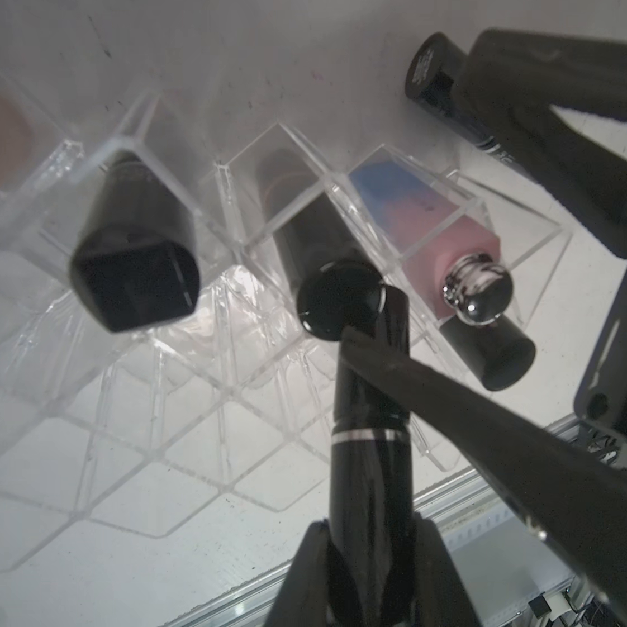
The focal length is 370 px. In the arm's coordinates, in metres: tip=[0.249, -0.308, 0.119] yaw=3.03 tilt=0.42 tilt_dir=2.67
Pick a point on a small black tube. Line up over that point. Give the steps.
Small black tube: at (373, 569)
Spot straight below the gripper: (273, 309)
Offset right in the image ~ -0.003 m
Offset up in the image ~ 0.013 m (measured in the arm's xy plane; from this camera angle, the point appears below the landing spot)
Image right, in the arm's axes = (cos(yaw), sin(yaw)) = (cos(3.03), sin(3.03)) = (-0.994, 0.111)
Image up, in the arm's axes = (-sin(yaw), cos(yaw)) = (-0.111, -0.994)
Move = offset right * image right + offset up * image up = -0.003 * (-0.994, 0.111) + 0.013 * (-0.111, -0.994) = (0.002, -0.013) m
Target = tip + move = (0.249, -0.308) + (0.002, -0.013) = (0.251, -0.321) m
Length of the move = sqrt(0.002**2 + (-0.013)**2) = 0.013 m
Already lined up (within 0.02 m)? 0.013 < 0.02, so yes
